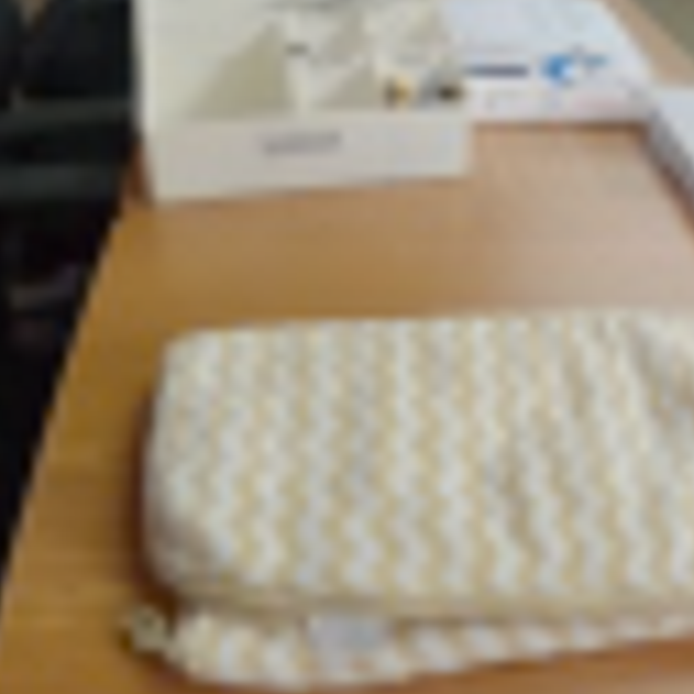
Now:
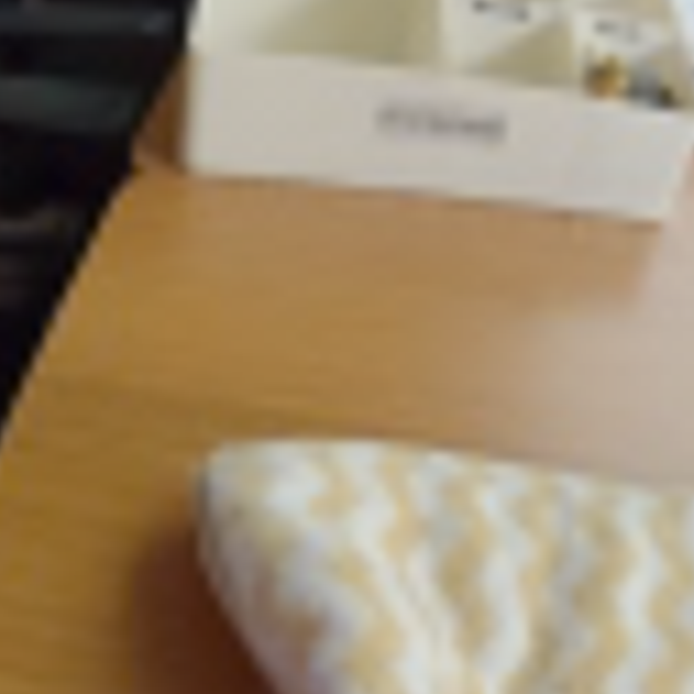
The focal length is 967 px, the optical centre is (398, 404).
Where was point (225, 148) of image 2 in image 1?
[176, 185]
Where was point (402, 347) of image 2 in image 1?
[286, 274]
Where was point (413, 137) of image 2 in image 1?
[286, 156]
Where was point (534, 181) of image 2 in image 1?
[369, 168]
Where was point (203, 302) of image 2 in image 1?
[172, 272]
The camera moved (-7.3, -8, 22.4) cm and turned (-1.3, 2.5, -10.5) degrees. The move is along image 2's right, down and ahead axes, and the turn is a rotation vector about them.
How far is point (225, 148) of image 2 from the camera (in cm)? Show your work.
Match in image 1: (176, 185)
Lens distortion: too large to triangulate
Depth by eye ≈ 37.2 cm
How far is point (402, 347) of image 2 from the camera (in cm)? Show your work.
Match in image 1: (286, 274)
Lens distortion: small
Corrected for the turn = (286, 274) rotated by (1.3, -2.5, 10.5) degrees = (271, 229)
Shift in x = 271 - 402 = -131 px
Pixels from centre = 271 - 398 = -127 px
Depth = (focal length · move right - pixels from centre · move ahead) / shift = (967 · (-7.3) - (-127) · 22.4) / (-131) = (-7059.1 - (-2844.8)) / (-131) = -4214.3 / (-131) = 32.2 cm
